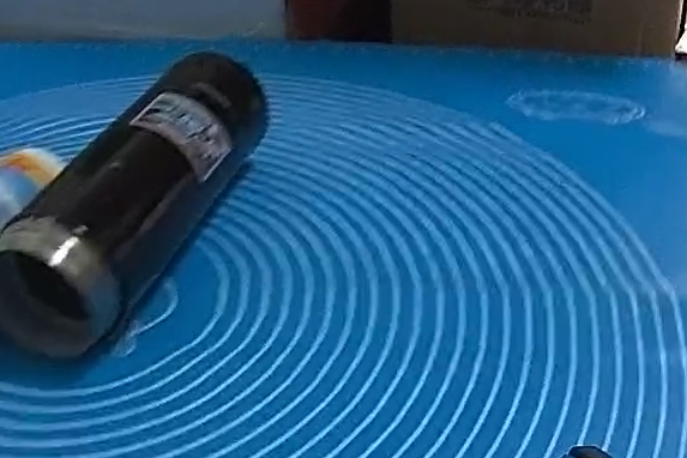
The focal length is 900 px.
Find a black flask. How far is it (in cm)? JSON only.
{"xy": [130, 202], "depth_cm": 39.2}
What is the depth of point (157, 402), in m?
0.361
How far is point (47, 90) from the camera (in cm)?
65.8
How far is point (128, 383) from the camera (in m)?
0.371
